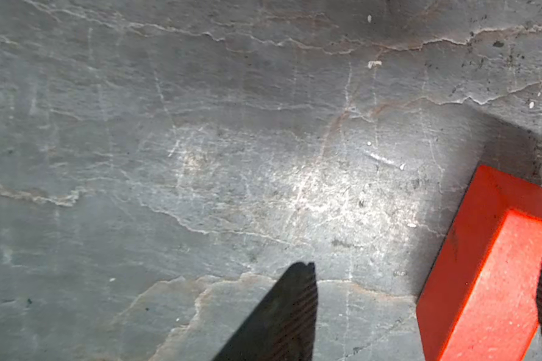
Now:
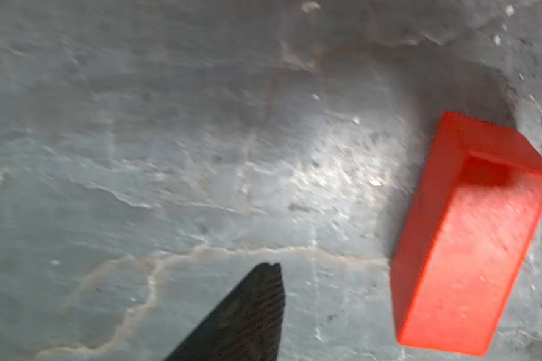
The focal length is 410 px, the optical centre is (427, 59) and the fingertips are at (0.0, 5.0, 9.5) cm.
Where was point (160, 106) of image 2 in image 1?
[231, 141]
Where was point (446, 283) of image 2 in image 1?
[479, 325]
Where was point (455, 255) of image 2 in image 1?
[490, 300]
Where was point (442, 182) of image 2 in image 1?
[479, 229]
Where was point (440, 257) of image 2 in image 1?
[476, 300]
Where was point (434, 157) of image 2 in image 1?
[467, 205]
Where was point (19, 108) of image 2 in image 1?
[104, 134]
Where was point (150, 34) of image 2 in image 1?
[232, 77]
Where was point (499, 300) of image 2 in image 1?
[523, 344]
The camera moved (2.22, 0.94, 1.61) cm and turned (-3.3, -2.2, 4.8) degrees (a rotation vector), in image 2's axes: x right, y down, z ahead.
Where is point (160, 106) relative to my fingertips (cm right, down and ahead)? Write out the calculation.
Match in image 1: (231, 141)
Lens distortion: small
Corrected for the turn = (231, 141) rotated by (3.3, 2.2, -4.8) degrees = (258, 131)
Shift in x = 258 - 160 = 98 px
Pixels from centre = 258 - 427 = -169 px
Depth = (focal length * move right - pixels from centre * move ahead) / shift = (410 * 2.22 - (-169) * 1.61) / 98 = (910.2 - (-272.09)) / 98 = 1182.29 / 98 = 12.1 cm
Right of the camera = (x - centre x) * depth / focal length = (160 - 427) * 12.1 / 410 = -7.9 cm
Down from the camera = (y - centre y) * depth / focal length = (106 - 59) * 12.1 / 410 = 1.4 cm
From the fingertips = (right, down, depth) - fingertips = (-7.9, 1.4, 12.1) - (0.0, 5.0, 9.5) = (-7.9, -3.6, 2.6) cm
Would closing now pinch that exact spot? no
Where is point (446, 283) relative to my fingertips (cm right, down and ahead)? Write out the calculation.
Match in image 1: (479, 325)
Lens distortion: small
Corrected for the turn = (479, 325) rotated by (3.3, 2.2, -4.8) degrees = (514, 289)
Shift in x = 514 - 446 = 68 px
Pixels from centre = 514 - 427 = 87 px
Depth = (focal length * move right - pixels from centre * move ahead) / shift = (410 * 2.22 - 87 * 1.61) / 68 = (910.2 - 140.07) / 68 = 770.13 / 68 = 11.3 cm
Right of the camera ~ 0.5 cm
Down from the camera ~ 5.8 cm
From the fingertips = (right, down, depth) - fingertips = (0.5, 5.8, 11.3) - (0.0, 5.0, 9.5) = (0.5, 0.8, 1.8) cm
Would closing now pinch that exact spot? maybe
